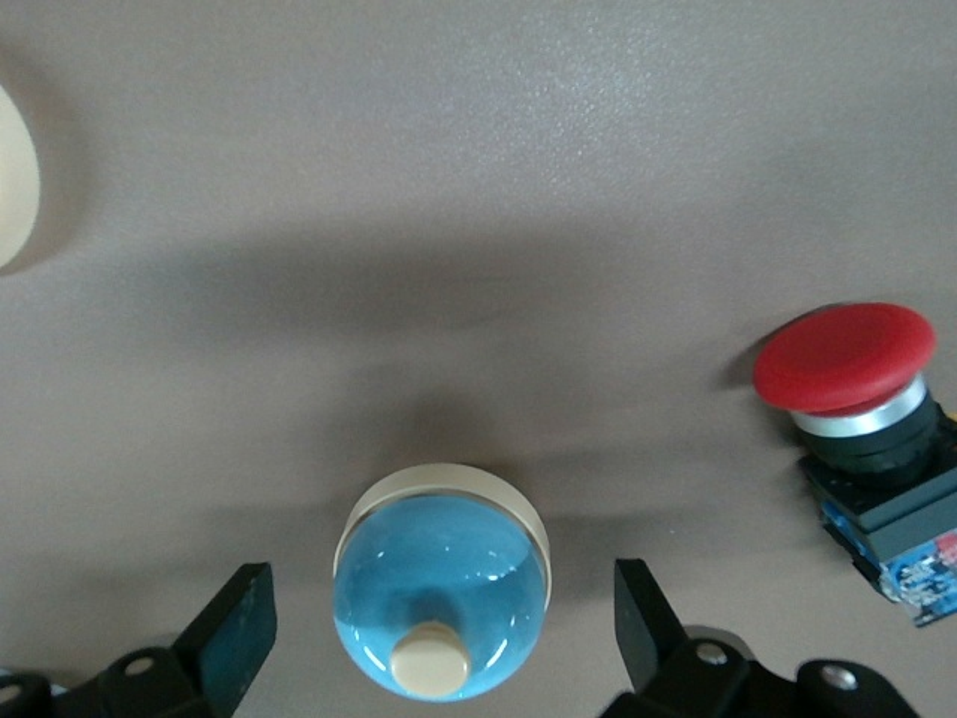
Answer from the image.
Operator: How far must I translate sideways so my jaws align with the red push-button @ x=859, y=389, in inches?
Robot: Close to 3.6 inches right.
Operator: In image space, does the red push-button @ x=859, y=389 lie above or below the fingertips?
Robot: The red push-button @ x=859, y=389 appears above the fingertips in the image.
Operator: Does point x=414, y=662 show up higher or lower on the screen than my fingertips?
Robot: Point x=414, y=662 is lower in the picture.
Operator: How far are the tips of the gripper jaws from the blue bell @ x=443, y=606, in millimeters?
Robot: My estimate: 21 millimeters.
